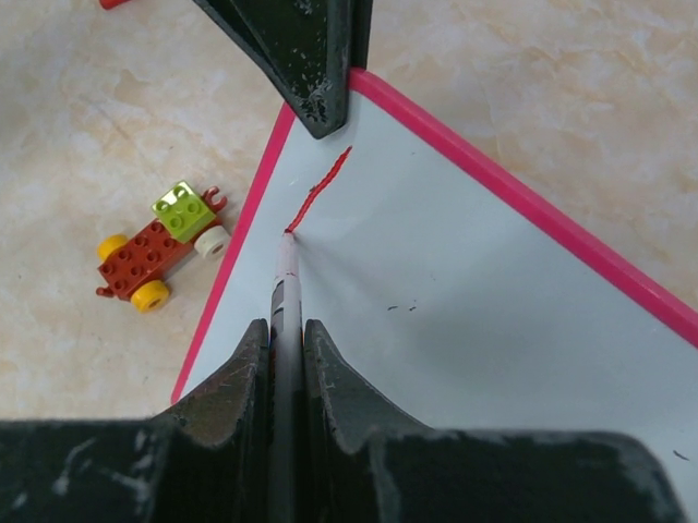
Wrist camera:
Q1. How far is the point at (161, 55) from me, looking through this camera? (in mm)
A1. 399

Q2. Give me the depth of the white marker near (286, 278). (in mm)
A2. 157

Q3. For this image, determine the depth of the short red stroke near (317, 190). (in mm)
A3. 171

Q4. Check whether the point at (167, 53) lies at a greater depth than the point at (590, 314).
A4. yes

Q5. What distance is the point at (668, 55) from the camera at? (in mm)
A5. 390

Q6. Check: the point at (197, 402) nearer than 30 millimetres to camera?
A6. no

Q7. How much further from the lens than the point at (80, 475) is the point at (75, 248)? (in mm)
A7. 342

